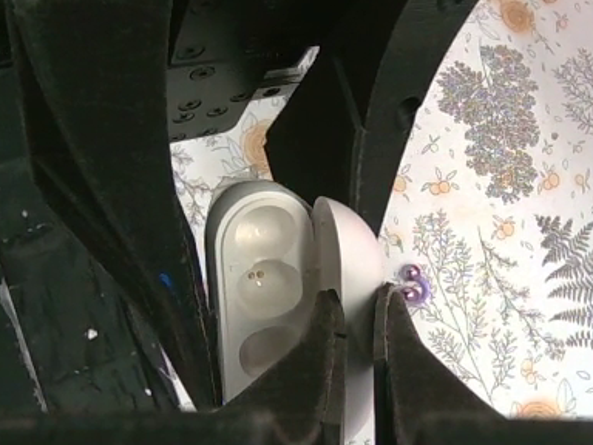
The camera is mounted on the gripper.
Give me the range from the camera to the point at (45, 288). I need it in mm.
413 mm
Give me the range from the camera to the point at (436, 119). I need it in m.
0.466 m
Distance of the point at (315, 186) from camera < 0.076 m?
no
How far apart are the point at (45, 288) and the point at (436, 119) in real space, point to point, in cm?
30.2 cm
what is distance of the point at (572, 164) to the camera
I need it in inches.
18.8 in
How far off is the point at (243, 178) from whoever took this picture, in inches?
17.3 in
